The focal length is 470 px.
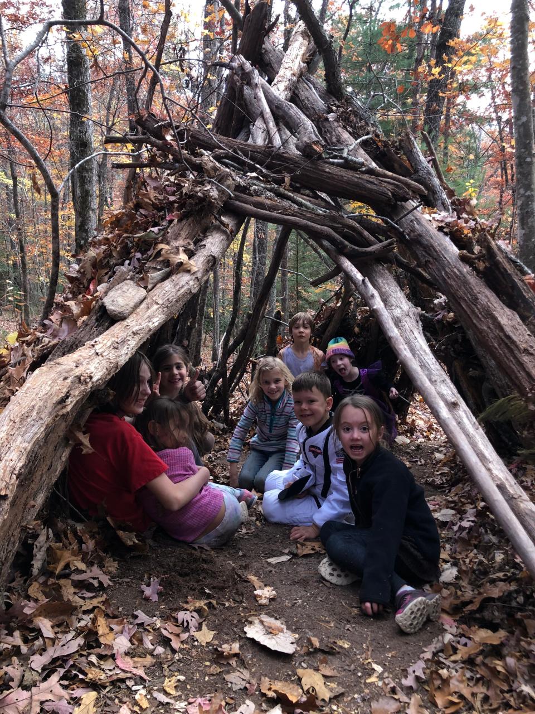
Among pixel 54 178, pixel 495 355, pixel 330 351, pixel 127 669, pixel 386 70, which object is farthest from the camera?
pixel 54 178

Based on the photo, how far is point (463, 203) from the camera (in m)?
5.14

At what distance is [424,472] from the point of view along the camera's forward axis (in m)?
5.70

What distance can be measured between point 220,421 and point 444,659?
5.08 metres

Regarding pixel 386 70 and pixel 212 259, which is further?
pixel 386 70

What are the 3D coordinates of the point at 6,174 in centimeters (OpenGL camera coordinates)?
(-968, 676, -1755)

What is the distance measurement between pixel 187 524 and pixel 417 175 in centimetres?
438

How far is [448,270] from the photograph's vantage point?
4230 millimetres

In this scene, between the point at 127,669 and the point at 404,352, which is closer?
the point at 127,669

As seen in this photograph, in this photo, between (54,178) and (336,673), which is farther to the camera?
(54,178)

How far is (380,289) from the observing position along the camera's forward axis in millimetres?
4199

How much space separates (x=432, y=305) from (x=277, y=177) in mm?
2245

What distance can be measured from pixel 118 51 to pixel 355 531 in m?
13.8

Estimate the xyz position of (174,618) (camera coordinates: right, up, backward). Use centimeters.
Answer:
(-50, -140, -253)

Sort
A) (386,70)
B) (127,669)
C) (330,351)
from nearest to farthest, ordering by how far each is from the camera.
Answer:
(127,669), (330,351), (386,70)

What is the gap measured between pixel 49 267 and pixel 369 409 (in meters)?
18.6

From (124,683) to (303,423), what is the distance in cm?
244

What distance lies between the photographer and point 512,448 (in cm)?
450

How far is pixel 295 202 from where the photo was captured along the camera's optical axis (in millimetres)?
4652

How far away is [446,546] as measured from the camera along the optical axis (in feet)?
11.9

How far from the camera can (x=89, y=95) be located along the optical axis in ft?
22.2

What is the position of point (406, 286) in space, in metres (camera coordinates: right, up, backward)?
(1.92, 0.97, -6.52)

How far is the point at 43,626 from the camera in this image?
2.20 m
